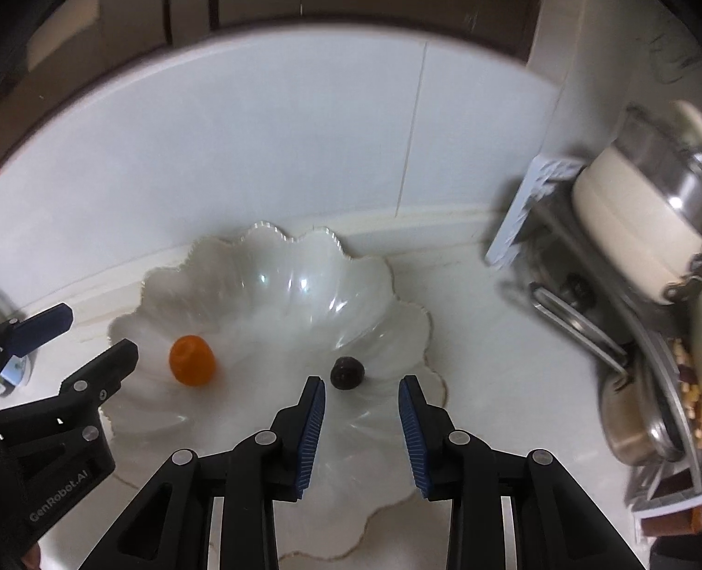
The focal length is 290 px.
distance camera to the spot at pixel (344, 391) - 23.3 cm
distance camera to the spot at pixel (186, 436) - 19.5 cm
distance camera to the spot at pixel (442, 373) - 25.8 cm
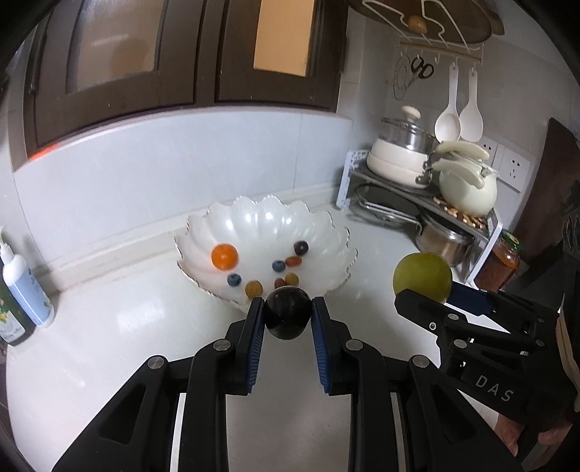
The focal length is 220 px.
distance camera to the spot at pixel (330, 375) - 6.8 cm
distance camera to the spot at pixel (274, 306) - 11.1 cm
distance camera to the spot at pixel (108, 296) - 28.4 cm
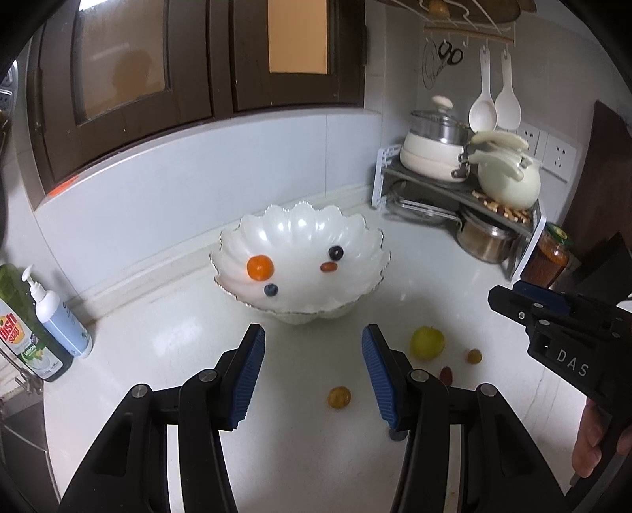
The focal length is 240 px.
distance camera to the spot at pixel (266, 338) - 33.4 cm
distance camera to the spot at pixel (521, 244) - 44.8 cm
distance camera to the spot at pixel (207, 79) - 31.7 cm
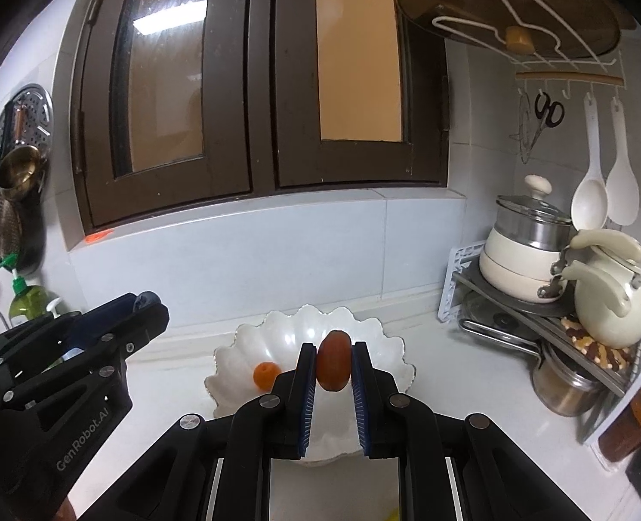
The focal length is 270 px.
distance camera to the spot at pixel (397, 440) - 6.2 cm
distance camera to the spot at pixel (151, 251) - 37.1 cm
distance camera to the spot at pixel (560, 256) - 27.7 cm
